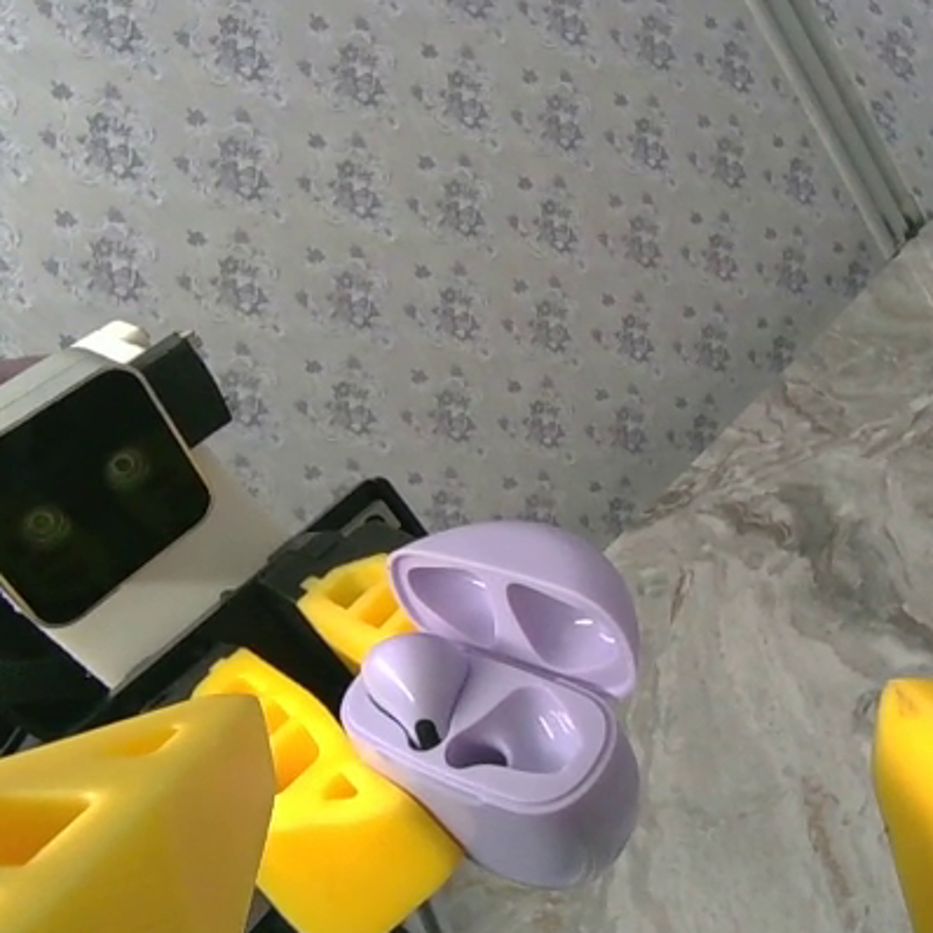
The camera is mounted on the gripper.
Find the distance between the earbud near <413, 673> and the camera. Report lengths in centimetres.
Roughly 13.3 cm.
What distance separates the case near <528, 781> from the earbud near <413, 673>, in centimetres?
Roughly 2.3 cm.
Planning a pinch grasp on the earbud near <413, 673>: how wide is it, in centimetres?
Roughly 1.4 cm.
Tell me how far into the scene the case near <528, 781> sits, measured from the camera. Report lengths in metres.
Roughly 0.125 m.
